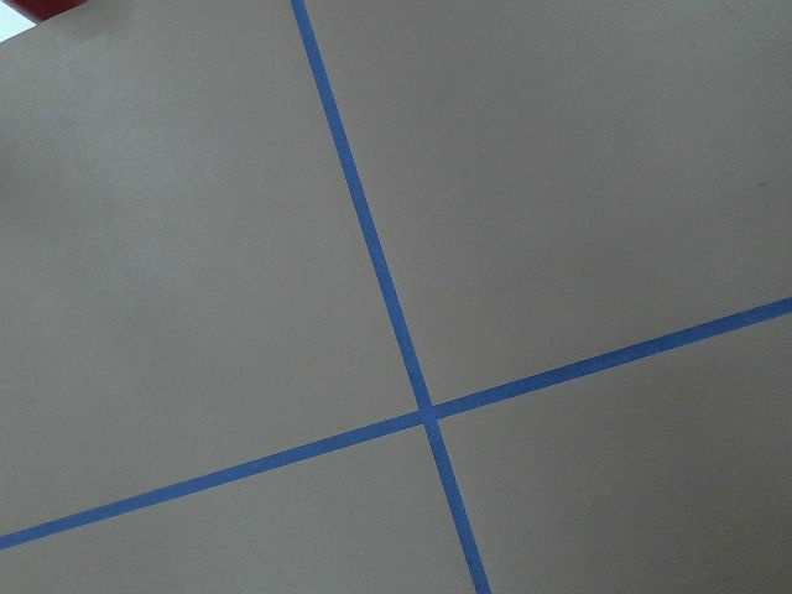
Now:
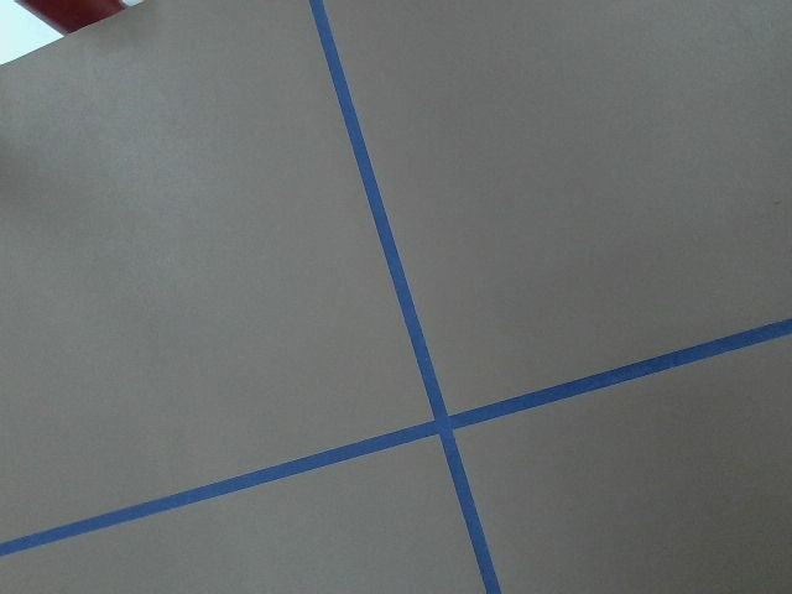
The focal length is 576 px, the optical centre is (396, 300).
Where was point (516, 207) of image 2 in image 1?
[499, 192]
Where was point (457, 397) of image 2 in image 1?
[441, 387]
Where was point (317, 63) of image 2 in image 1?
[294, 48]
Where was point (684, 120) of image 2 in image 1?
[668, 101]
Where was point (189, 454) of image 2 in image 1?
[172, 449]
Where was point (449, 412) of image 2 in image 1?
[433, 402]
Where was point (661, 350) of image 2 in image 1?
[646, 335]
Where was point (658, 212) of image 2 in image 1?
[643, 195]
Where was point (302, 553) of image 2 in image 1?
[288, 547]
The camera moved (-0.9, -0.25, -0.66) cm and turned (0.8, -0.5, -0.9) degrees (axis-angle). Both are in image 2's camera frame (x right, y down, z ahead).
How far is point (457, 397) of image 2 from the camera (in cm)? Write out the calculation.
Match in image 1: (441, 387)
Lens distortion: small
Without the rotation = (441, 387) rotated by (-0.8, 0.5, 0.9) degrees = (445, 396)
Parallax in x = 445 - 457 = -12 px
Pixels from centre = 445 - 396 = 49 px
Depth = (focal length · move right - pixels from centre · move ahead) / parallax = (576 · (-0.9) - 49 · (-0.66)) / (-12) = (-518.4 - (-32.34)) / (-12) = -486.06 / (-12) = 40.5 cm
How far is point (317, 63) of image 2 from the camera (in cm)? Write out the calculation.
Match in image 1: (294, 48)
Lens distortion: small
Without the rotation = (294, 48) rotated by (-0.8, 0.5, 0.9) degrees = (304, 56)
Parallax in x = 304 - 317 = -13 px
Pixels from centre = 304 - 396 = -92 px
Depth = (focal length · move right - pixels from centre · move ahead) / parallax = (576 · (-0.9) - (-92) · (-0.66)) / (-13) = (-518.4 - 60.72) / (-13) = -579.12 / (-13) = 44.5 cm
